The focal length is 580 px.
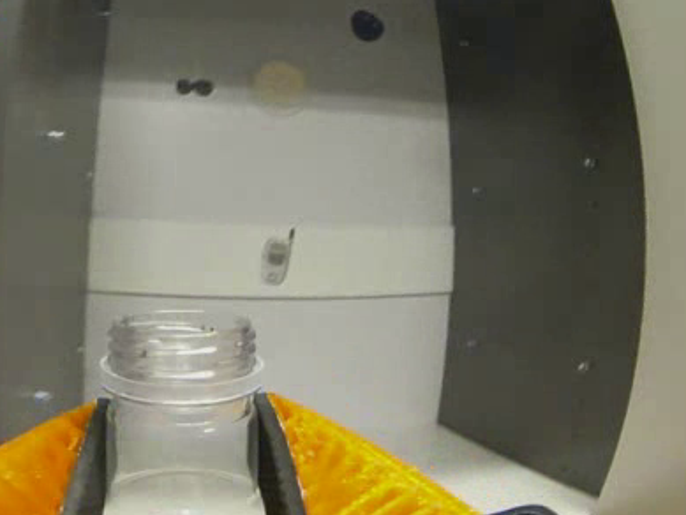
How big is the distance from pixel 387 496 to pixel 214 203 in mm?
397

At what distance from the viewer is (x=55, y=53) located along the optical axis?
25.9cm

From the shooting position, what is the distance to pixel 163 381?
125 millimetres

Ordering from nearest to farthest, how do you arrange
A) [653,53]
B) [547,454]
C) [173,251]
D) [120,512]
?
[120,512]
[653,53]
[547,454]
[173,251]

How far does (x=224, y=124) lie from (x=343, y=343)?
9.70 inches

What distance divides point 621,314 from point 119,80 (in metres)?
0.445

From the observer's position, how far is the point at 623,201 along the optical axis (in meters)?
0.317

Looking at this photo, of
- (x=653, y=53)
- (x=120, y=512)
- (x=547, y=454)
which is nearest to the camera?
(x=120, y=512)

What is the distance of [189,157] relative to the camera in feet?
1.517

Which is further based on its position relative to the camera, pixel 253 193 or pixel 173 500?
pixel 253 193

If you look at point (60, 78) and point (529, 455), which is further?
point (529, 455)

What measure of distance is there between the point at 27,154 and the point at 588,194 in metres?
0.333

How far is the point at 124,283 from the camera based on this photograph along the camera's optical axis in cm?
44.4

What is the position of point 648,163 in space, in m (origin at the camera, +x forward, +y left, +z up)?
(0.291, -0.180, 0.050)

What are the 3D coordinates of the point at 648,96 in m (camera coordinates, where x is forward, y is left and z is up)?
(0.285, -0.185, 0.092)

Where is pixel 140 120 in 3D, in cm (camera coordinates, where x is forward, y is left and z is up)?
(44.8, 17.3, 13.2)

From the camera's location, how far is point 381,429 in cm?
52.7

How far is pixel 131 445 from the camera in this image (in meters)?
0.122

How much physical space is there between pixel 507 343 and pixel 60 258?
0.339 meters

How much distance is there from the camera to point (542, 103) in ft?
1.288

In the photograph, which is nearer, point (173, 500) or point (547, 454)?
point (173, 500)

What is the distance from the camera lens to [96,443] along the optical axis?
0.115 meters

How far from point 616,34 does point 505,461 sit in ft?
1.206
